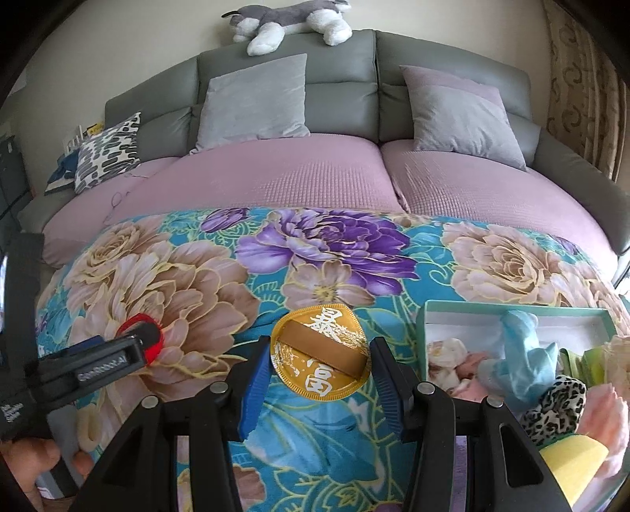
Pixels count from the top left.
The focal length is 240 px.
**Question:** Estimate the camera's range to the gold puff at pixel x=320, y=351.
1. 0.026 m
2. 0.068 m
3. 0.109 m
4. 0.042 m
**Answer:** 3.

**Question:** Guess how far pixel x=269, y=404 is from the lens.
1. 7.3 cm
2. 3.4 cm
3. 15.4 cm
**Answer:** 3.

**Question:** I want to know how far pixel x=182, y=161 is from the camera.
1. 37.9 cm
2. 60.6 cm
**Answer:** 2.

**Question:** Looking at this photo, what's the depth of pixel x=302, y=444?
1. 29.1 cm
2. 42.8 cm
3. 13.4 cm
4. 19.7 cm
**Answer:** 3.

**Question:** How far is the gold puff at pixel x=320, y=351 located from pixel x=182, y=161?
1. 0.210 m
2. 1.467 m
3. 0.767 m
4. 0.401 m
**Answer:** 3.

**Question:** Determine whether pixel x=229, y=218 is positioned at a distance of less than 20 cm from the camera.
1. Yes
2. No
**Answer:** 2.

